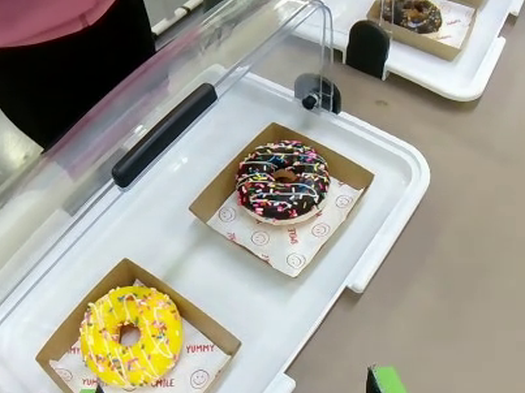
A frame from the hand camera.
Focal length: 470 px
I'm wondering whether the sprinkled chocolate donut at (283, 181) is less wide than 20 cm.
Yes
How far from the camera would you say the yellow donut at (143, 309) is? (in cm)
40.8 cm
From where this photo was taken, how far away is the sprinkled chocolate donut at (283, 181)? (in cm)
45.5 cm
